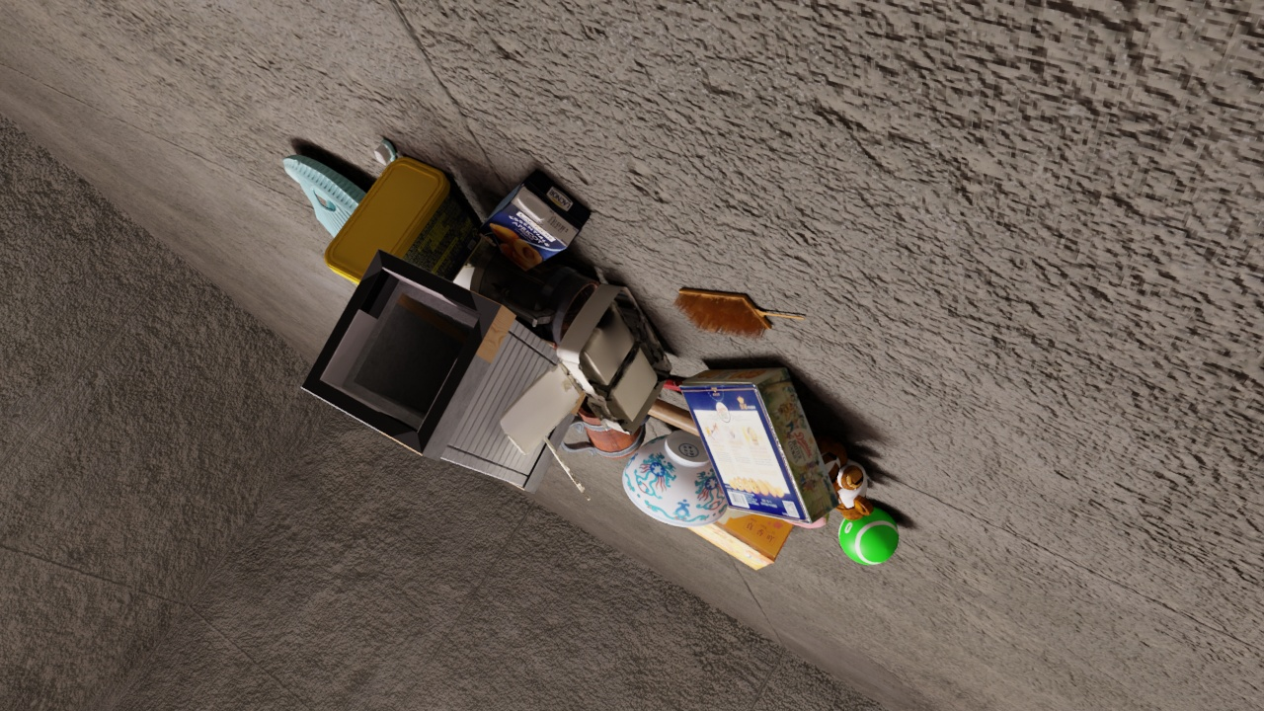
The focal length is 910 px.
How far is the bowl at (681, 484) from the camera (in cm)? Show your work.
Edge pixels: (652, 439), (691, 527)
Physical size parallel to the image plane ≈ 12.5 cm
Size in the image = √((691 − 652)² + (527 − 439)²) = 96 px
Distance from the camera = focal length × physical size / size in the image = 910 × 12.5 / 96 = 118.5 cm
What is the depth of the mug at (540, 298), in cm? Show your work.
Edge pixels: (476, 247), (577, 313)
Physical size parallel to the image plane ≈ 12.0 cm
Size in the image = √((577 − 476)² + (313 − 247)²) = 121 px
Distance from the camera = focal length × physical size / size in the image = 910 × 12.0 / 121 = 90.2 cm
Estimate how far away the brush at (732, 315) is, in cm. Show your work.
Edge pixels: (675, 300), (805, 318)
Physical size parallel to the image plane ≈ 10.9 cm
Size in the image = √((805 − 675)² + (318 − 300)²) = 131 px
Distance from the camera = focal length × physical size / size in the image = 910 × 10.9 / 131 = 75.7 cm
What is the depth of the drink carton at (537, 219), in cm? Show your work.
Edge pixels: (563, 188), (506, 255)
Physical size parallel to the image plane ≈ 7.8 cm
Size in the image = √((563 − 506)² + (255 − 188)²) = 88 px
Distance from the camera = focal length × physical size / size in the image = 910 × 7.8 / 88 = 80.7 cm
